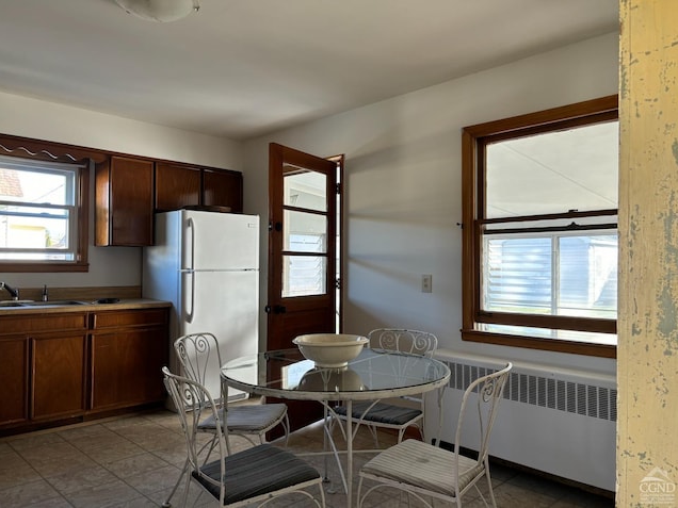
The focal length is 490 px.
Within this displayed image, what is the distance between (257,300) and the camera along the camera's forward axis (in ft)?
14.5

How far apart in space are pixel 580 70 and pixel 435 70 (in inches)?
34.1

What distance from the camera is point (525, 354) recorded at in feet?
9.52

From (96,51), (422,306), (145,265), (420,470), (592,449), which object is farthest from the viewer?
(145,265)

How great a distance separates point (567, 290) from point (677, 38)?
256 centimetres

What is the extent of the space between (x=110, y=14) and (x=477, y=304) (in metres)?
2.68

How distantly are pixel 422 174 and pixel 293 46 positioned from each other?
4.11 feet

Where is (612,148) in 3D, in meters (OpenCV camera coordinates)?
(1.53, -0.59, 2.72)

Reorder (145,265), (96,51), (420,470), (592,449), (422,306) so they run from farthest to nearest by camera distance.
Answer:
(145,265)
(422,306)
(96,51)
(592,449)
(420,470)

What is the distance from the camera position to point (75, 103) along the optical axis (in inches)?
152

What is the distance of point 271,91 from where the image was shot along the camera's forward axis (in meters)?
3.55

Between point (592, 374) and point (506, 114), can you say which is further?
point (506, 114)

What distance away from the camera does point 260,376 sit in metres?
2.15

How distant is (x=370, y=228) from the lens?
12.5ft

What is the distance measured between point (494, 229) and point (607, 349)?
3.23 feet

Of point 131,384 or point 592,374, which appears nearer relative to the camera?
point 592,374

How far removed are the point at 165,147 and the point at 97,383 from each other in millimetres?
2142

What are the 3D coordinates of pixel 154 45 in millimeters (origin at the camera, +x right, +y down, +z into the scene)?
(-1069, -1208, 2814)

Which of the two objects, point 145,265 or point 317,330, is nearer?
point 317,330

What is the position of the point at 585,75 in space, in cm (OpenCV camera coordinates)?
(138, -100, 272)

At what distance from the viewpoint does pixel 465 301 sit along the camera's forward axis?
3.19 metres

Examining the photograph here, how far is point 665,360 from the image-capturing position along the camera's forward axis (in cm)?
53

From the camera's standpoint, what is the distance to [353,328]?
3.91m
